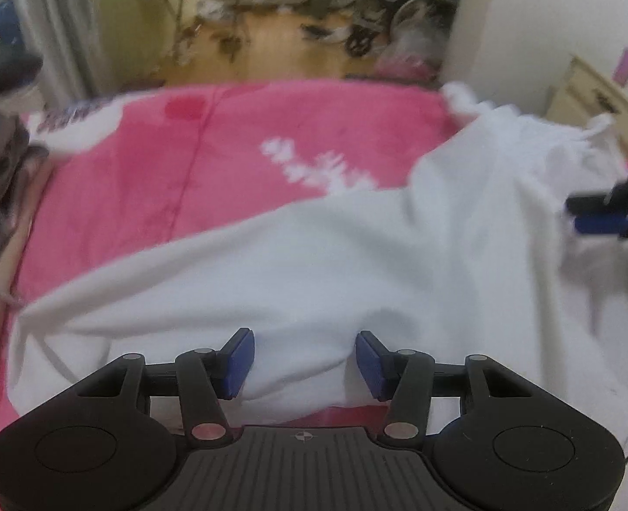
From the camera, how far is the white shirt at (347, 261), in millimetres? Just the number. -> 158
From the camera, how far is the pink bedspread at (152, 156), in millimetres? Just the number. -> 207
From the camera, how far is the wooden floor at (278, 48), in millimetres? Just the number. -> 1303
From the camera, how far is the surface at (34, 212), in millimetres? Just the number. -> 171
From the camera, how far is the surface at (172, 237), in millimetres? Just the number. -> 177
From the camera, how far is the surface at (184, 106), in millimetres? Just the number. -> 238
